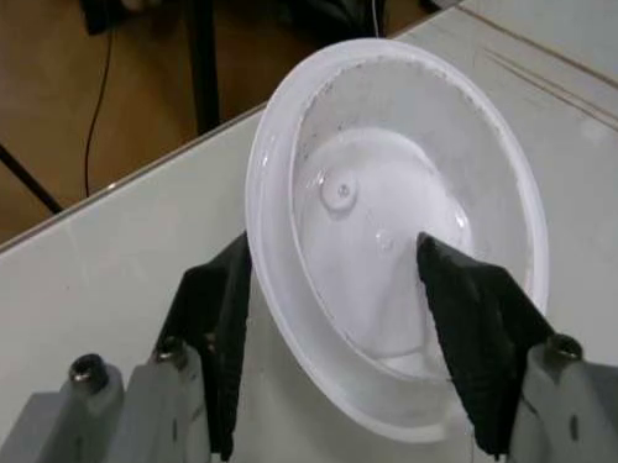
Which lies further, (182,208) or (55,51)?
(55,51)

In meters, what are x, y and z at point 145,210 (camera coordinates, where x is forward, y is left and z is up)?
(0.149, 0.062, 0.006)

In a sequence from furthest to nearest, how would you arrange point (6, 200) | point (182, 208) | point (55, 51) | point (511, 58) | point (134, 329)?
point (55, 51) > point (6, 200) > point (511, 58) > point (182, 208) > point (134, 329)

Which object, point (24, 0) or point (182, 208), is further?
point (24, 0)

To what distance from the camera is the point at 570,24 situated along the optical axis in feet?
0.848

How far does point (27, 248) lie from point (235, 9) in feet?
5.973

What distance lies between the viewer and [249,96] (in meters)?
1.459

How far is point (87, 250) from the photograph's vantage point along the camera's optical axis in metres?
0.136

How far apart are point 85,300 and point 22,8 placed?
1990 mm

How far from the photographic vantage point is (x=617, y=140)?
197mm

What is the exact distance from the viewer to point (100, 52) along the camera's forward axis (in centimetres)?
150.7

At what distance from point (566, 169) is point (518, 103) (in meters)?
0.038

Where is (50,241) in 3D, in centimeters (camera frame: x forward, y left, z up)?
(13.6, 9.1, -0.3)

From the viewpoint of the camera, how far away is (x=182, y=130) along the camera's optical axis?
4.307 ft

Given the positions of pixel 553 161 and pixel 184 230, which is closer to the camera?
pixel 184 230

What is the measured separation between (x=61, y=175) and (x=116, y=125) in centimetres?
22.2

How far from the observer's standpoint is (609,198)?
0.175 meters

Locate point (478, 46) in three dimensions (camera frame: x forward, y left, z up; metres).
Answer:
(0.235, -0.096, 0.079)

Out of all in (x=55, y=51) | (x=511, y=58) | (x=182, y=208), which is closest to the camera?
(x=182, y=208)

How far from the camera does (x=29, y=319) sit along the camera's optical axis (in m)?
0.121

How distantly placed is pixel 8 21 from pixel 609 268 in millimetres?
2028

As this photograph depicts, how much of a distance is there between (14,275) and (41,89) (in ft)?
5.057

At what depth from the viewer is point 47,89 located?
1.368 metres
